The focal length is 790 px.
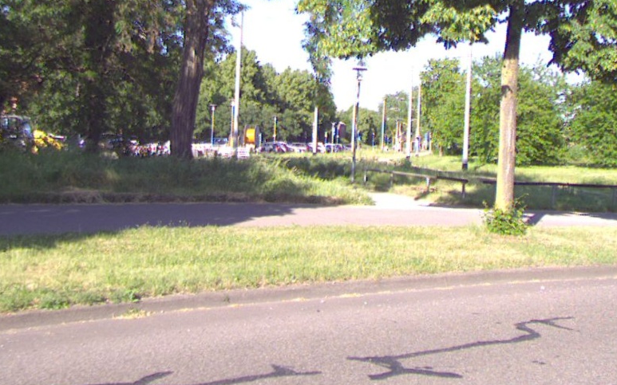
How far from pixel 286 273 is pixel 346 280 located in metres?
0.64

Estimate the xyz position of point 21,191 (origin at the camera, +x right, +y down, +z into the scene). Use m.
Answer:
(-5.70, -0.02, 15.34)

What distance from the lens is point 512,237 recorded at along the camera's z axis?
12.6 meters

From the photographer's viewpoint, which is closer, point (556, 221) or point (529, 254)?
point (529, 254)

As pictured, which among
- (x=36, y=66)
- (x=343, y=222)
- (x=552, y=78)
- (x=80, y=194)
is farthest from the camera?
(x=552, y=78)

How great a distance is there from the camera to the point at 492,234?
12.7 metres

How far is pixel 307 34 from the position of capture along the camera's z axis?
21021 mm

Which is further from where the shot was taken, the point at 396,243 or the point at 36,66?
the point at 36,66

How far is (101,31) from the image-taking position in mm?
27970

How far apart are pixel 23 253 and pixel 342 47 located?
662cm

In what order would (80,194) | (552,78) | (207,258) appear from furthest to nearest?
(552,78), (80,194), (207,258)

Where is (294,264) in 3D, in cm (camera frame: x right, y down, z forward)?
(-17, 80, 926)

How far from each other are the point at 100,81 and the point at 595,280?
21540mm

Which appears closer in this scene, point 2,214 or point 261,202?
point 2,214

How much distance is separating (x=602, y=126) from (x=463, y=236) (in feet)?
162

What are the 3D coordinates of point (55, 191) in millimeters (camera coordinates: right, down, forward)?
(-5137, -17, 15800)

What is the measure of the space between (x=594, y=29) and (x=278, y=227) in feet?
20.4

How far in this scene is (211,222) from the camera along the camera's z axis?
13264 millimetres

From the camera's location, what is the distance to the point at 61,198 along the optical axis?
1564 centimetres

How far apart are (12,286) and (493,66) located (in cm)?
5794

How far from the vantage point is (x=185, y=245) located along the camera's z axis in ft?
35.5

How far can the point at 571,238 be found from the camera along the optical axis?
1303 cm

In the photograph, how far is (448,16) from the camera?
11801 mm
